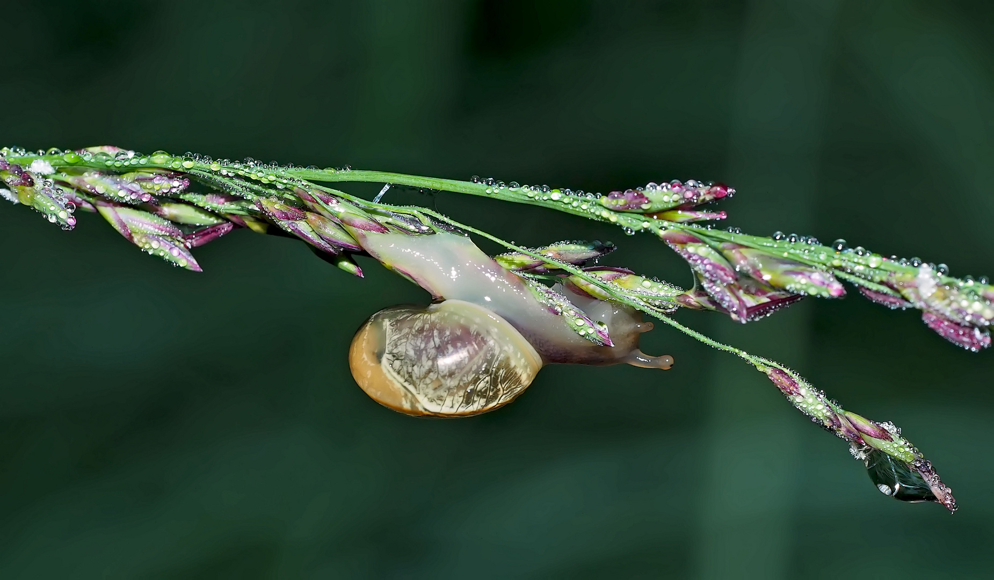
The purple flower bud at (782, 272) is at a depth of 1.0 inches.
